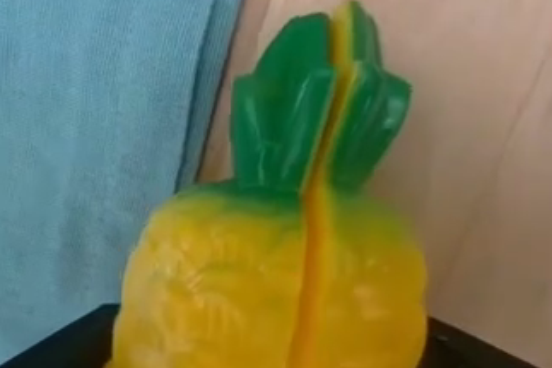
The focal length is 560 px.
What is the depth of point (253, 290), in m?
0.07
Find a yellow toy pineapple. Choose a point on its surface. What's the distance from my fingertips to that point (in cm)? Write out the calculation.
Where the fingertips would meet: pixel (259, 333), depth ≈ 11.0 cm
Yellow toy pineapple: pixel (265, 350), depth ≈ 7.6 cm
Forward = object depth - fingertip depth = 7.6 - 11.0 = -3.4 cm
Right of the fingertips ≈ -0.2 cm
Down from the fingertips ≈ -0.4 cm
Total distance = √(forward² + right² + down²) = √((-3.4)² + (-0.2)² + (-0.4)²) = 3.4 cm
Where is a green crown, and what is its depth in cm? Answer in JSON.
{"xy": [315, 94], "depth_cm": 8.0}
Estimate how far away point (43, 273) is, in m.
0.12
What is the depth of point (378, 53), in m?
0.09
